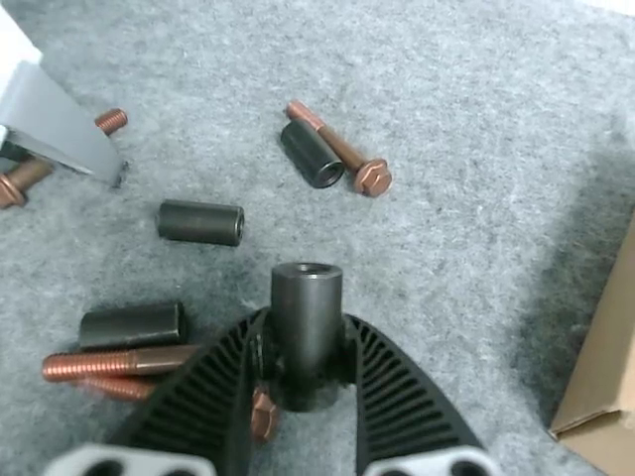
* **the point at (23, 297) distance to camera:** 17.4 cm
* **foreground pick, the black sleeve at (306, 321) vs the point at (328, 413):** the black sleeve at (306, 321)
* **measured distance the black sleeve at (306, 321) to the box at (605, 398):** 9.6 cm
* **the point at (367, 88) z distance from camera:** 26.2 cm
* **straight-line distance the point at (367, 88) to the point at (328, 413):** 18.3 cm
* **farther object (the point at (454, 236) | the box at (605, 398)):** the point at (454, 236)
